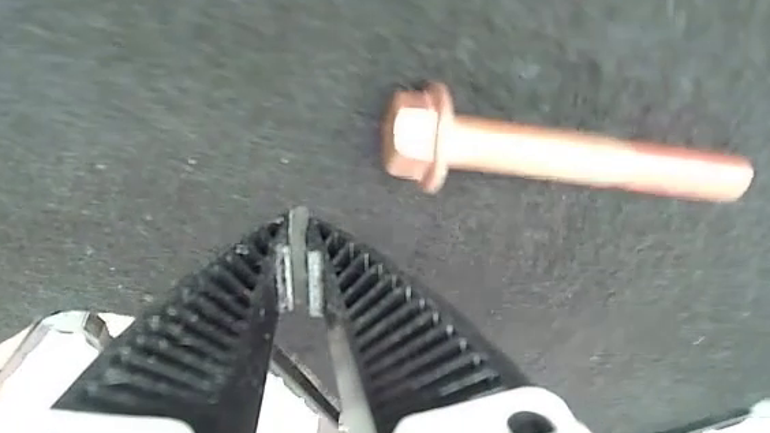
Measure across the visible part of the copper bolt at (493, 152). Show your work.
Physical size ≈ 7.2 cm
Opposite edges: (381, 125), (690, 200)
Size in the image = √((690 - 381)² + (200 - 125)²) = 318 px
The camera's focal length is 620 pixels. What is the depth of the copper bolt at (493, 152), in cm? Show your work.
Depth = focal length × physical size / size in the image = 620 × 7.2 / 318 = 14.0 cm
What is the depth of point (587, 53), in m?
0.12
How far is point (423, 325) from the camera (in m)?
0.10
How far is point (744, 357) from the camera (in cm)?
17.2
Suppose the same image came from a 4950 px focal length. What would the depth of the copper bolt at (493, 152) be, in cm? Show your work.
Depth = focal length × physical size / size in the image = 4950 × 7.2 / 318 = 112.1 cm
